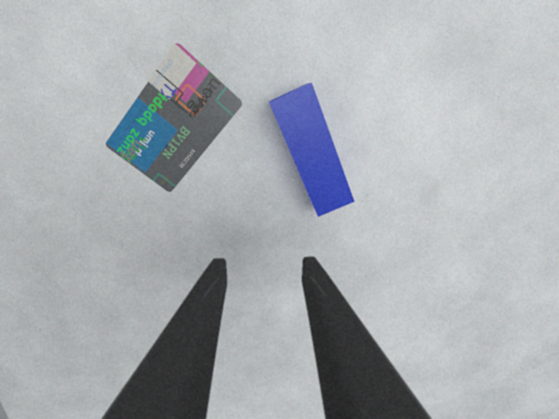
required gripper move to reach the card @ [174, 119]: left 6.0 cm, up 6.1 cm, forward 9.1 cm
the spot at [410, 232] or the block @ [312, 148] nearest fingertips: the block @ [312, 148]
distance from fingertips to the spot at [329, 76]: 13.5 cm
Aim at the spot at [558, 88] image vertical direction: up
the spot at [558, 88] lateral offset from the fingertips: right 20.9 cm
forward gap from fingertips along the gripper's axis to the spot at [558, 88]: 9.3 cm
